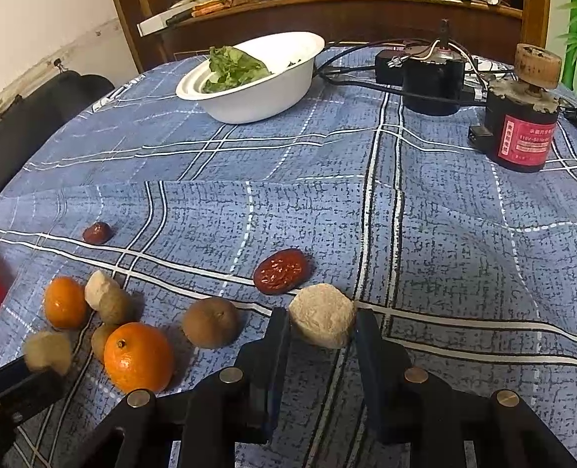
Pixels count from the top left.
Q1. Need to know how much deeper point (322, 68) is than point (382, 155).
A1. Point (322, 68) is 157 millimeters farther back.

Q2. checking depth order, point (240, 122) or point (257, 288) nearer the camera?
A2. Point (257, 288) is closer to the camera.

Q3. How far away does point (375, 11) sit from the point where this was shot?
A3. Its depth is about 461 millimeters.

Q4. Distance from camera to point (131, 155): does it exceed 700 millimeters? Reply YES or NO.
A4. NO

